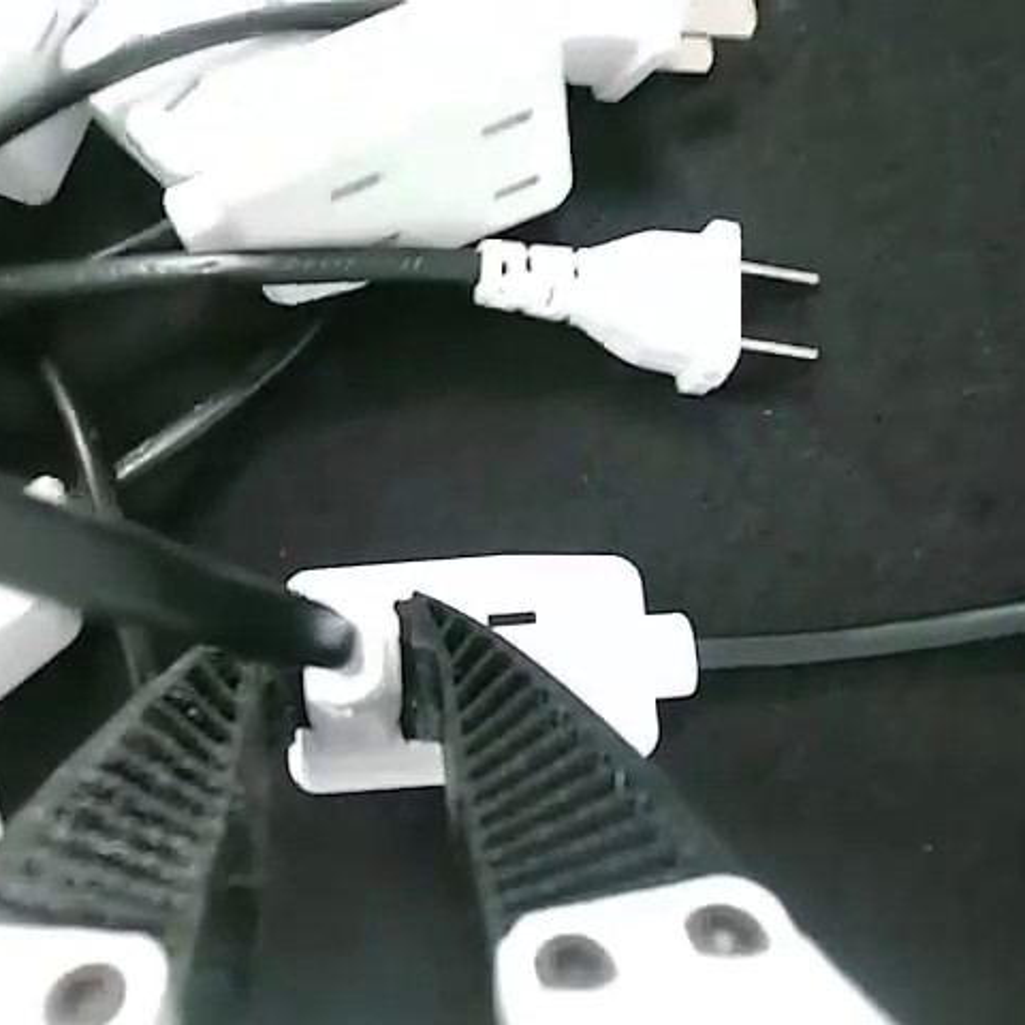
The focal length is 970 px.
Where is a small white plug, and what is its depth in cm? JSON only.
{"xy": [654, 297], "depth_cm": 13.7}
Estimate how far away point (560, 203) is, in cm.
15.3
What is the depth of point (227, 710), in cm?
10.9
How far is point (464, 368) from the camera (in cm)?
15.0
